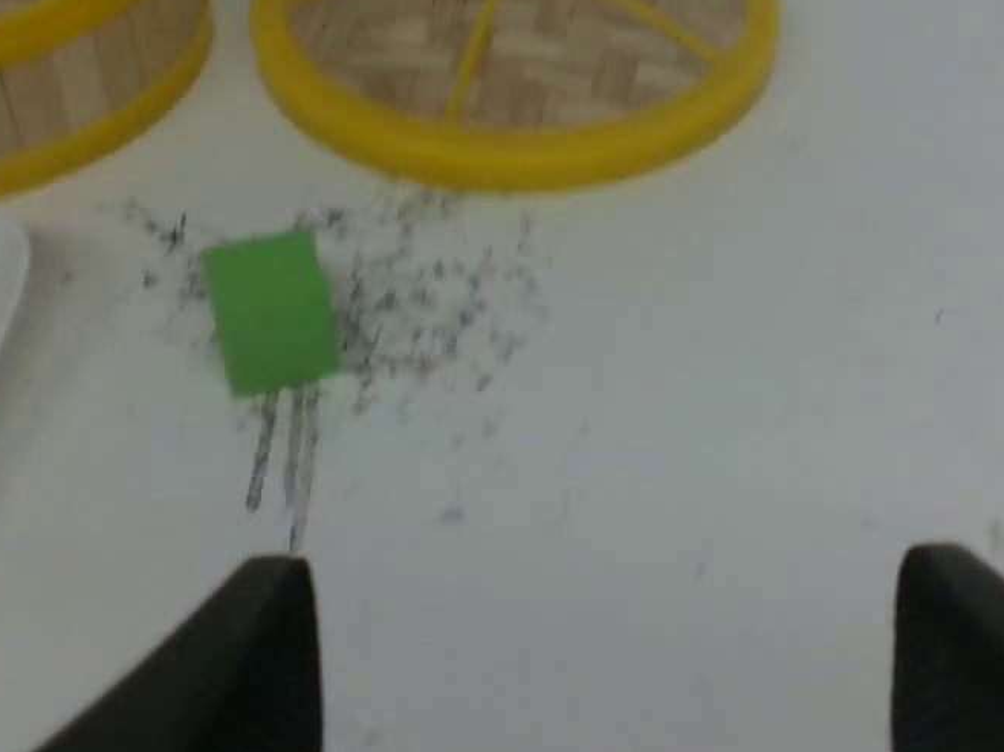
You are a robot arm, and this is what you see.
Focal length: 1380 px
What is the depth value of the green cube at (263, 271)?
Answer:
roughly 432 mm
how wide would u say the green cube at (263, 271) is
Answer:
roughly 35 mm
